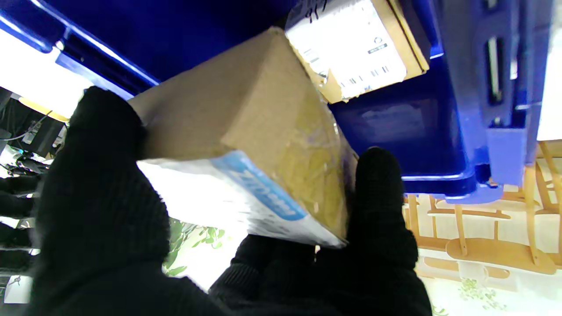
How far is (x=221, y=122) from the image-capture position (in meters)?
0.064

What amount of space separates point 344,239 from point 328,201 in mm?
23

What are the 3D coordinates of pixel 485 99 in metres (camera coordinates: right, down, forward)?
(0.082, -0.027, 0.093)

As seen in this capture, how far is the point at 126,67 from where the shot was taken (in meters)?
0.157

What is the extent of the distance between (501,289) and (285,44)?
638 mm

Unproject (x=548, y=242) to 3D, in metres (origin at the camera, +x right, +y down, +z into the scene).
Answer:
(0.551, 0.150, 0.472)

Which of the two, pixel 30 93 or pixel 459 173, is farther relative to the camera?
pixel 30 93

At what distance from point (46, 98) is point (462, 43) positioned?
831 mm

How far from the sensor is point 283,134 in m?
0.074

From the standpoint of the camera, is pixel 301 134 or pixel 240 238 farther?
pixel 240 238

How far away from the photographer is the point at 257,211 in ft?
0.310

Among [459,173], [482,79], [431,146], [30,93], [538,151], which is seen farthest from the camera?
[30,93]

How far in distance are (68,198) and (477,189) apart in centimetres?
22.2

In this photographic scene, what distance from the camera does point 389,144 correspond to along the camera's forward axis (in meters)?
0.233

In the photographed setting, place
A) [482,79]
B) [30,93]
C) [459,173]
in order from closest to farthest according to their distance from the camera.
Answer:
1. [482,79]
2. [459,173]
3. [30,93]

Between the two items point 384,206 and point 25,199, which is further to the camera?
point 25,199

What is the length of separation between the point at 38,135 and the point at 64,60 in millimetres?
3186

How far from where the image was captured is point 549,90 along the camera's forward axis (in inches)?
9.51

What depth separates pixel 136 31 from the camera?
0.157 m

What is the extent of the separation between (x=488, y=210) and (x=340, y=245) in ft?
2.063

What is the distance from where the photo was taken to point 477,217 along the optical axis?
547 millimetres

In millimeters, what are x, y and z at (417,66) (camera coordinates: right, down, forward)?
(122, -88, 206)

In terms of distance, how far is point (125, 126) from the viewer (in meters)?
0.077
